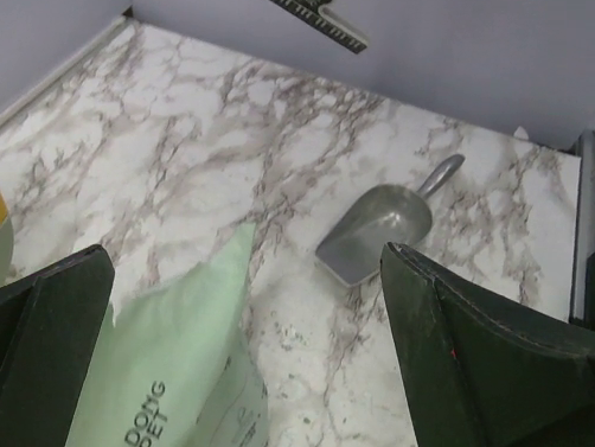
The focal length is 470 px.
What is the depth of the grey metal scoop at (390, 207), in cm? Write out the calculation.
Actual span ~ 7.6 cm
Edge pixels: (375, 187), (416, 242)
Span in pixels = sqrt((416 - 375)**2 + (242 - 187)**2) = 69 px
Distance = focal length * actual span / span in pixels = 470 * 7.6 / 69 = 51.8 cm
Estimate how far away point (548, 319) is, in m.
0.086
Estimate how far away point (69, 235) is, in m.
0.518
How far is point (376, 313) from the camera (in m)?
0.468
